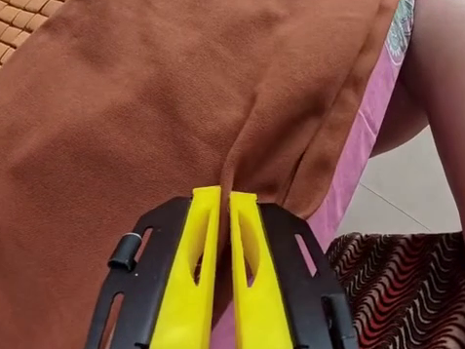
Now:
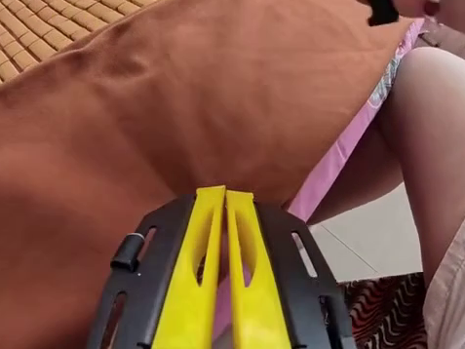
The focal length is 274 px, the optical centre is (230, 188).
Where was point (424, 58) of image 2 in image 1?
[443, 1]
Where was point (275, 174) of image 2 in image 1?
[314, 186]
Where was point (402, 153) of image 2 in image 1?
[431, 109]
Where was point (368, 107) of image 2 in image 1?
[390, 65]
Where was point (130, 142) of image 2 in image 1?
[140, 189]
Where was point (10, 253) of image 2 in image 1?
[54, 345]
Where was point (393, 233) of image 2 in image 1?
[412, 166]
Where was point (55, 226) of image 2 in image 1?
[89, 308]
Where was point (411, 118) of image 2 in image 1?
[442, 75]
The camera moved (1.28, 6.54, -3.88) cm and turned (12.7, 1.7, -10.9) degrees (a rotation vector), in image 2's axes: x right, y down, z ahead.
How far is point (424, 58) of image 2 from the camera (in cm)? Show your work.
In image 1: (443, 1)
Lens distortion: too large to triangulate
Depth ≈ 32.3 cm
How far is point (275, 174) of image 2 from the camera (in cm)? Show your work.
In image 1: (314, 186)
Lens distortion: small
Corrected for the turn = (314, 186) rotated by (-12.7, -1.7, 10.9) degrees = (301, 263)
Shift in y = 263 - 174 = 89 px
Pixels from centre = 263 - 188 = 75 px
Depth = (focal length · move down - pixels from centre · move ahead) / shift = (274 · 6.54 - 75 · (-3.88)) / 89 = (1791.96 - (-291)) / 89 = 2082.96 / 89 = 23.4 cm
